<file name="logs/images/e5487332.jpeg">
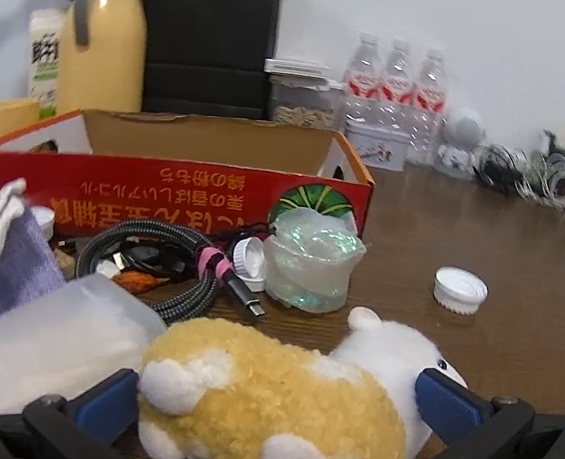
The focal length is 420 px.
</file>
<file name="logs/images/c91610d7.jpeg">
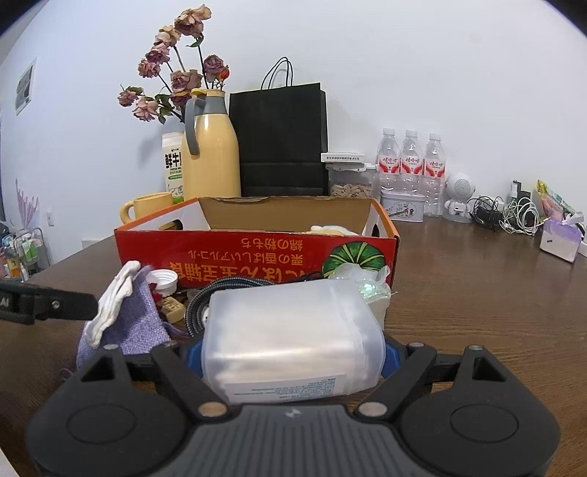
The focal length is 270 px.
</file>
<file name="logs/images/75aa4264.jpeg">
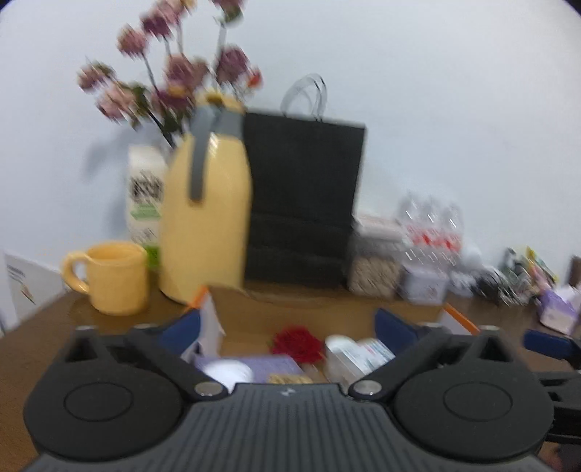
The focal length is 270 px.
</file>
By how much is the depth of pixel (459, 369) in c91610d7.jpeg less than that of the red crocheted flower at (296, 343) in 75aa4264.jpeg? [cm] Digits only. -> 21
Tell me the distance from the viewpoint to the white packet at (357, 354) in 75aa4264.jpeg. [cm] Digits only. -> 25
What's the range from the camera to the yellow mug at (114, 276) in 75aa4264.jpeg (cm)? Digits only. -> 30
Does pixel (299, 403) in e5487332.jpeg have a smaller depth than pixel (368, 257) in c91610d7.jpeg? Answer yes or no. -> yes
